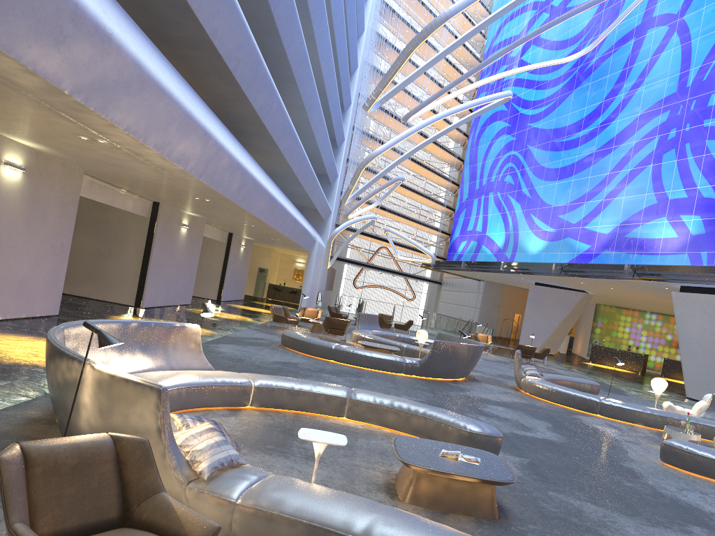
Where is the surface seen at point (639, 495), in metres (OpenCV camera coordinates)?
(3.43, 2.52, 7.53)

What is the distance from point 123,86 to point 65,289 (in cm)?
1377

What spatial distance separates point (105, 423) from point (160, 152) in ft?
21.8

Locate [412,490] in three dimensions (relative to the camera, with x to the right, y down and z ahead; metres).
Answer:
(0.51, 1.87, 5.75)

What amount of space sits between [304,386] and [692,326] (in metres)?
19.8

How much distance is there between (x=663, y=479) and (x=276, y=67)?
741 inches

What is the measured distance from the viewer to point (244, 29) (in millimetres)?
12646

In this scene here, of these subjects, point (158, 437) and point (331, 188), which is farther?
point (331, 188)

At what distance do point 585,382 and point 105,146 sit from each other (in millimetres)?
14111

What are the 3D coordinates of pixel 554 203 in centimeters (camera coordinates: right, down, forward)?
(1058, -461, 3331)

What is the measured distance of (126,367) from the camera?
288 inches

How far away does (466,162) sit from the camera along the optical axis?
45.0 m

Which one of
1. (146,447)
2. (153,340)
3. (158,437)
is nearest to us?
(146,447)

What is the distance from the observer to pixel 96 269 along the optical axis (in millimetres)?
19832

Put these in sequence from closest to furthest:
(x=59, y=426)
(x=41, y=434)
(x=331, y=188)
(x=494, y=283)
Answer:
(x=59, y=426), (x=41, y=434), (x=331, y=188), (x=494, y=283)

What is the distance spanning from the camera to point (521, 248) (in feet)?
117

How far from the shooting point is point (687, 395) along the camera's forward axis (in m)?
23.5

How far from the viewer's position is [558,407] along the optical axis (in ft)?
46.3

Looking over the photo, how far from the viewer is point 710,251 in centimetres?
2293

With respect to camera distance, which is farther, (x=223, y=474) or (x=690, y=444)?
(x=690, y=444)

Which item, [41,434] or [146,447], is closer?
[146,447]

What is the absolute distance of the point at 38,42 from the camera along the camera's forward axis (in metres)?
6.09

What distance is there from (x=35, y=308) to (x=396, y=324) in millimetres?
19440
